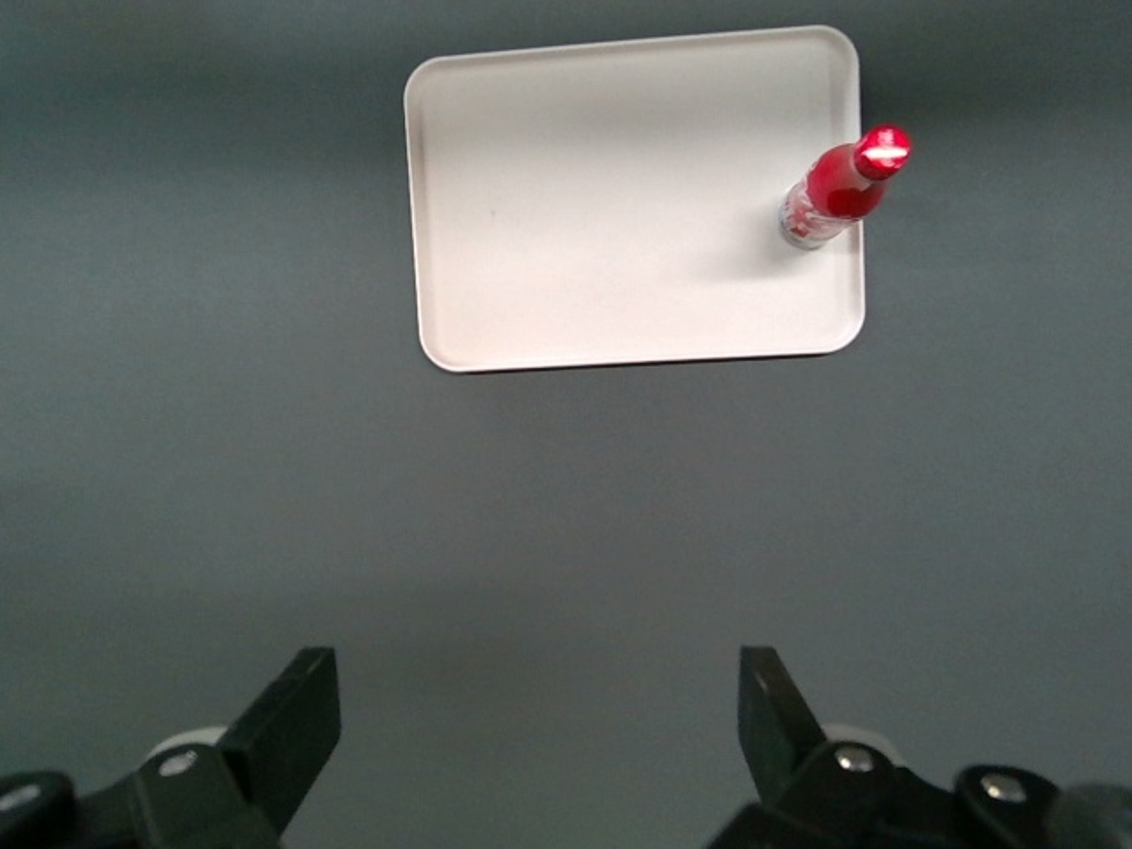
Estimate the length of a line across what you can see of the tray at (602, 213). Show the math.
Real span ≈ 27.1 cm
Edges: (628, 41), (648, 361)
Span in pixels = √((648 − 628)² + (361 − 41)²) = 321 px
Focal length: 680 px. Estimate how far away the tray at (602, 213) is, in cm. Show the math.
Distance from the camera = focal length × real span / span in pixels = 680 × 27.1 / 321 = 57.4 cm
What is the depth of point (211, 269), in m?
0.614
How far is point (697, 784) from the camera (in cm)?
62.2
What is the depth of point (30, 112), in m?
0.614
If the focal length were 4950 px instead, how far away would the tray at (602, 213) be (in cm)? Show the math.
Distance from the camera = focal length × real span / span in pixels = 4950 × 27.1 / 321 = 417.9 cm
